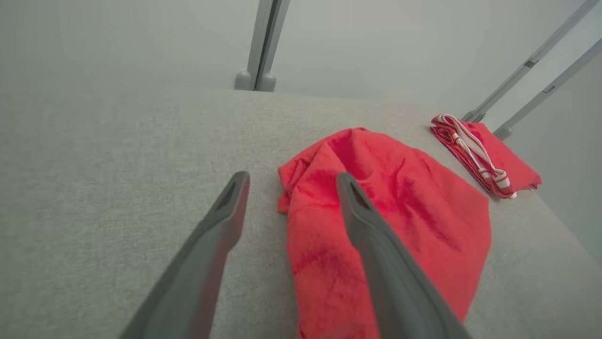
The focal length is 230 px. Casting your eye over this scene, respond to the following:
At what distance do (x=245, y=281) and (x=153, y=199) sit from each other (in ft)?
0.31

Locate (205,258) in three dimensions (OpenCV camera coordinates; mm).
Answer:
(-26, 26, 62)

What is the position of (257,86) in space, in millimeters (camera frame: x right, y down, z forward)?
(-121, -211, 639)

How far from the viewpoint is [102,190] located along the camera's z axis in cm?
17.2

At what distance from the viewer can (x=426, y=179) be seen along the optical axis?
18.2cm

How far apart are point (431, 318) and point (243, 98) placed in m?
0.31

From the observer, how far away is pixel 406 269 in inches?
2.47

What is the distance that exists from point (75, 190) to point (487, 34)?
110.6 centimetres

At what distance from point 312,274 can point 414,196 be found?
0.09 meters

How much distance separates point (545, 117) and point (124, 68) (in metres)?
1.66

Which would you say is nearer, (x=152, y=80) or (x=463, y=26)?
(x=152, y=80)

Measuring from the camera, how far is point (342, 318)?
0.11 m

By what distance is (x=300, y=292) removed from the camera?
0.418 feet

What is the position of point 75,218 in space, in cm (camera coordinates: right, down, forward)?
(-15.6, 3.9, 15.3)

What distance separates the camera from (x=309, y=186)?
17.0 centimetres

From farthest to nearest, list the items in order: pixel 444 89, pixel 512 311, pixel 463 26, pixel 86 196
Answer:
pixel 444 89, pixel 463 26, pixel 512 311, pixel 86 196

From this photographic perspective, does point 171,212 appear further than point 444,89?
No

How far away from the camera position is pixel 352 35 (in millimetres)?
607

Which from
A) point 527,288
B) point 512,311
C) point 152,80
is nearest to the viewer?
point 512,311

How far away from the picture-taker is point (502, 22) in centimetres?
74.2

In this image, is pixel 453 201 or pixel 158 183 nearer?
pixel 453 201

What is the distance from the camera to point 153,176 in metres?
0.19

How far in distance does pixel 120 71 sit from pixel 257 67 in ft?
0.99
